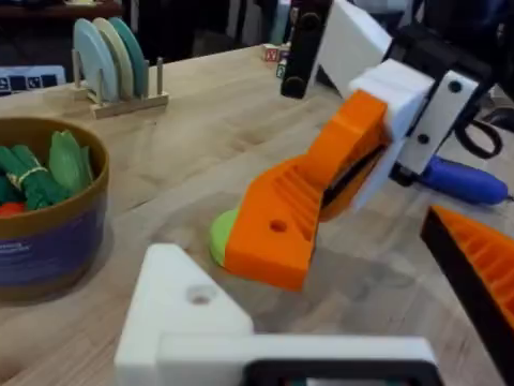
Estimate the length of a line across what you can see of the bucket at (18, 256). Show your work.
Real size ≈ 15.5 cm
Edge pixels: (8, 118), (8, 299)
Apparent size = 299 - 118 = 181 px
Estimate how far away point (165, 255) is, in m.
0.12
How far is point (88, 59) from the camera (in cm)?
55.2
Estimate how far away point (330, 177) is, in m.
0.19
